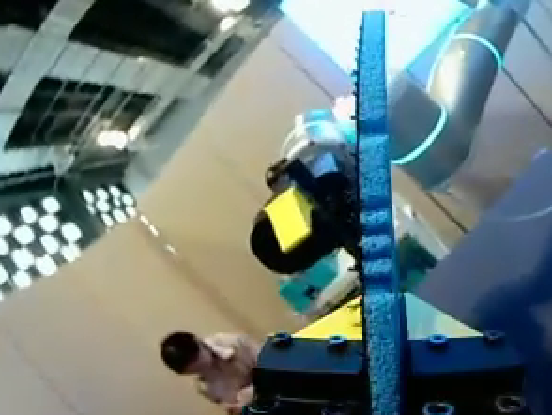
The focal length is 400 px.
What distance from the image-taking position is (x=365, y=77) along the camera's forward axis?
0.083 metres

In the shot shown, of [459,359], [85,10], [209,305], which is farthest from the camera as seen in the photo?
[85,10]

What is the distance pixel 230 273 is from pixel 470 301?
7.118 ft

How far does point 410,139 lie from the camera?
1.518 ft

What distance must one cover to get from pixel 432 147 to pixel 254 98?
6.458 feet

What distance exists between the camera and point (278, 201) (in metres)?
0.265

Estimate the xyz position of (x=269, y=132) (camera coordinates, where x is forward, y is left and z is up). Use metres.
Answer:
(2.362, 0.045, 0.444)

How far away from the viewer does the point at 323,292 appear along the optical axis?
190.2cm

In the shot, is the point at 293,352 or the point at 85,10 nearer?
the point at 293,352

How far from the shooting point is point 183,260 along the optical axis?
286.0 centimetres

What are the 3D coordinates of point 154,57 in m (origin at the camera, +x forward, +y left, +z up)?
(5.803, 2.030, 2.234)

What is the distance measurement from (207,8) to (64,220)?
410.7cm

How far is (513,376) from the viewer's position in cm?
6.6

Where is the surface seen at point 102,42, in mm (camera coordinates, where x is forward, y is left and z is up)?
(4826, 2550, 2091)

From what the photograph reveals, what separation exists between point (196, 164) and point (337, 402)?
2.596m

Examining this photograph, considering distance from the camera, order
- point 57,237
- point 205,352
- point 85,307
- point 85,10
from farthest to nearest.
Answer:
point 57,237
point 85,10
point 85,307
point 205,352

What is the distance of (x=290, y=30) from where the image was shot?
2122 mm

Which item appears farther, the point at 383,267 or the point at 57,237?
the point at 57,237

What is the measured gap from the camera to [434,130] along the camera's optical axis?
46.3 cm

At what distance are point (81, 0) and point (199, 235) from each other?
3.365 m

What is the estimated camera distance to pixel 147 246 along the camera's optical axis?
2805 mm

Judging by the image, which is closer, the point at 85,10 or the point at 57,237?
the point at 85,10

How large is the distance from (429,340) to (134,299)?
2.641 meters
